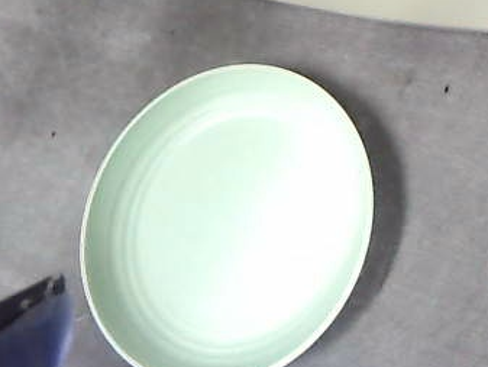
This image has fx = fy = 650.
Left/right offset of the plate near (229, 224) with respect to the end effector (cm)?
4.5 to the left
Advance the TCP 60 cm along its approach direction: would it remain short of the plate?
No
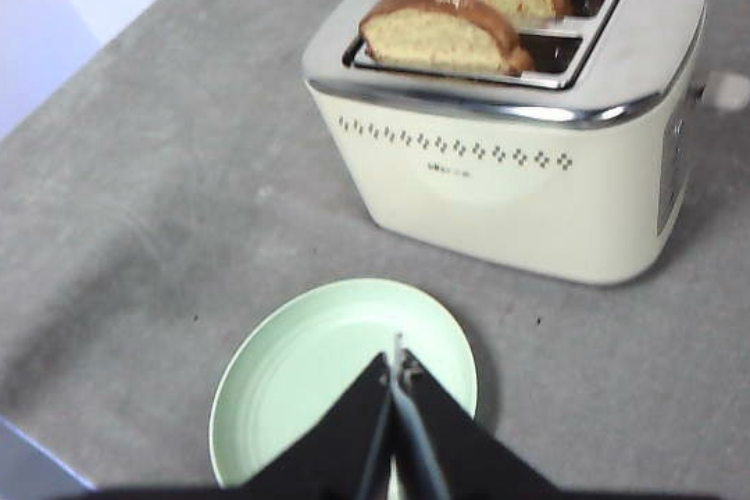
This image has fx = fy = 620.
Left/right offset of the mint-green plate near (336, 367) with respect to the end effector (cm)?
4.5 to the left
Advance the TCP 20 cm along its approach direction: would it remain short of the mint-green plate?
Yes
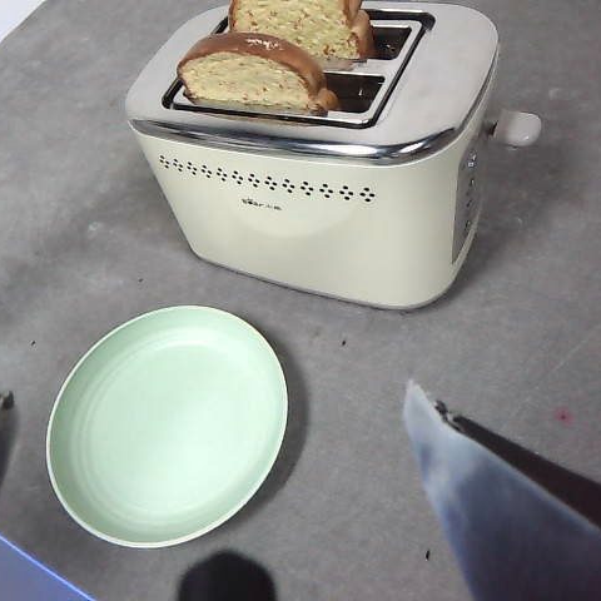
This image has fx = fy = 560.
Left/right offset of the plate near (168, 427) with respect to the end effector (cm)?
3.9 to the left
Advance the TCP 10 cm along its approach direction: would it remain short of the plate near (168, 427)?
Yes
